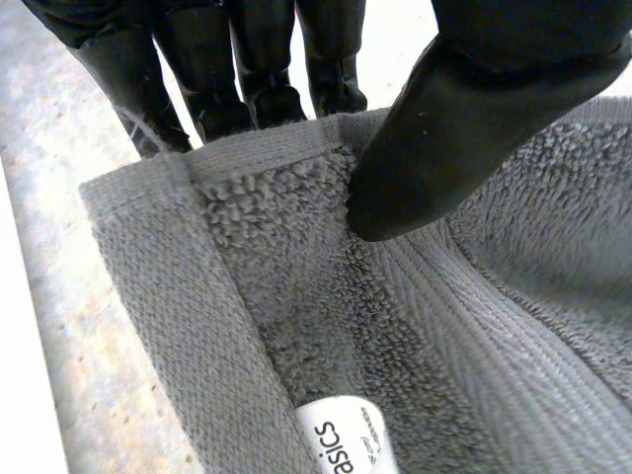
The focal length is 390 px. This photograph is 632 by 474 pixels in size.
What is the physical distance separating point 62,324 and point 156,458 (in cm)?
21.7

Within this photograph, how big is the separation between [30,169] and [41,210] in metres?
0.097

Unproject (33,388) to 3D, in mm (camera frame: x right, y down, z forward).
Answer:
(-339, 177, 459)

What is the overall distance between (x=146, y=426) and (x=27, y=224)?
0.368 m

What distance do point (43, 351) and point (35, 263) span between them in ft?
0.444

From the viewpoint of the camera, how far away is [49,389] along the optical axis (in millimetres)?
468

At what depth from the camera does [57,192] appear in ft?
1.984

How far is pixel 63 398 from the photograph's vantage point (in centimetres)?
46.3

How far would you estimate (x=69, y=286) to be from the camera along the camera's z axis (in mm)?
526

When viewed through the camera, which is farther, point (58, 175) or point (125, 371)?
point (58, 175)

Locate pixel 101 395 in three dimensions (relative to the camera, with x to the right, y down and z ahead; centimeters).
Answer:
(-25.9, 18.6, 46.1)

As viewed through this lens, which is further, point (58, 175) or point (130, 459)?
point (58, 175)

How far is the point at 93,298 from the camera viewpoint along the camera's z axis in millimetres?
514

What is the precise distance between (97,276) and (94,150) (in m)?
0.236

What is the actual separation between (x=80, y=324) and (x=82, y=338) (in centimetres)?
1.9

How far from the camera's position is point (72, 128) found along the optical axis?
66.6 cm

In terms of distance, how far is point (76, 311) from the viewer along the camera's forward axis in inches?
20.04

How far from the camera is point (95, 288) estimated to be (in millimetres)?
520

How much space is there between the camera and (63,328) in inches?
19.75

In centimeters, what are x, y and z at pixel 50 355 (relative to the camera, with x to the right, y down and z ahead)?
(-33.8, 14.7, 48.8)

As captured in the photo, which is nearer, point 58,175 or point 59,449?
point 59,449
